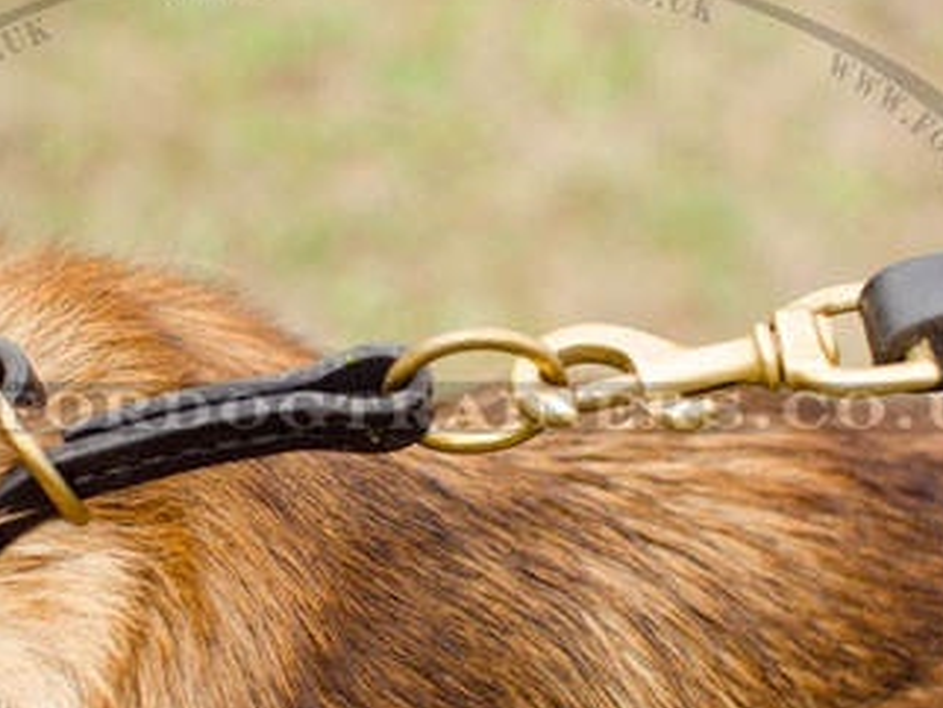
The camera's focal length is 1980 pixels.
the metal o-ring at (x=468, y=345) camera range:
417 mm.
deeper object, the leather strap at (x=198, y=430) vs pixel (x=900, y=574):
Pixel (x=900, y=574).
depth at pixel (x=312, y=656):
442 mm.
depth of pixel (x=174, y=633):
431 mm.
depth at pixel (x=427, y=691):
450 mm.
